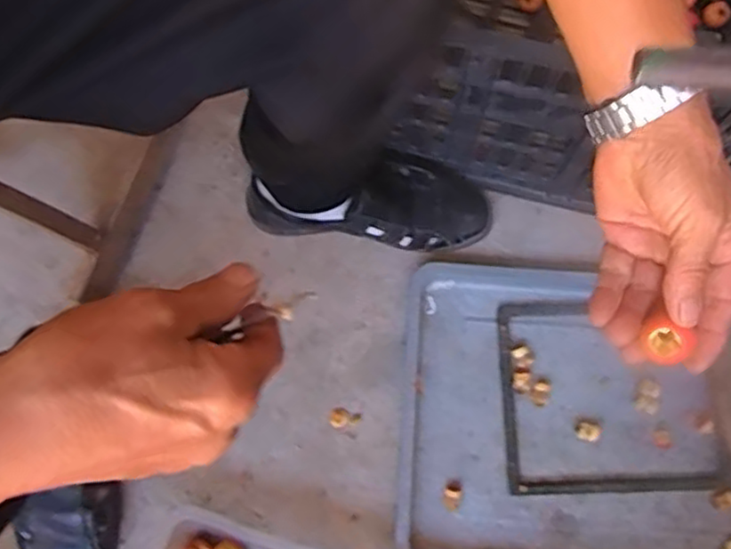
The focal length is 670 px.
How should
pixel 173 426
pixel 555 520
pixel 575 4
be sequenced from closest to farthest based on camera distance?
pixel 173 426, pixel 575 4, pixel 555 520

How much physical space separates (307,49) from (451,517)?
1.627 ft

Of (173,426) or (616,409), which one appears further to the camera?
(616,409)

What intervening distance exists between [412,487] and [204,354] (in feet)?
1.524

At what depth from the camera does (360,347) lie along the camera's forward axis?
2.374ft

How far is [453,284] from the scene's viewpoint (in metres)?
0.724

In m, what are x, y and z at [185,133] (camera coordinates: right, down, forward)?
(-0.207, -0.163, 0.776)

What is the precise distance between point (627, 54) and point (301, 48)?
0.535 ft

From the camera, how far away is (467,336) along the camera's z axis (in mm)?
713

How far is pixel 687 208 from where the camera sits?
1.141ft

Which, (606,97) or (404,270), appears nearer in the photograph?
(606,97)

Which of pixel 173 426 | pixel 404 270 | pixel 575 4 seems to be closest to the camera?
pixel 173 426

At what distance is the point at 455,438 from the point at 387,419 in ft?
0.237

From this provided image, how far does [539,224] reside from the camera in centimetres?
75.5

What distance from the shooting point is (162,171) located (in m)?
0.771

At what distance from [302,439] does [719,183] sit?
483 mm

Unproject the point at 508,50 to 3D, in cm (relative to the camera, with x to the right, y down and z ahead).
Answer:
(10.8, -16.9, 50.0)

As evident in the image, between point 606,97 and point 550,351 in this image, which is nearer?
point 606,97

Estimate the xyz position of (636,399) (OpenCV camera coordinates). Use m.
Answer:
(0.274, 0.127, 0.677)

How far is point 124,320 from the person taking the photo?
245mm

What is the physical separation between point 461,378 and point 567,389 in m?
0.109

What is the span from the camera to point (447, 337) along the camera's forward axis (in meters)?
0.712

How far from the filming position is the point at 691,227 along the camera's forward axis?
13.82 inches
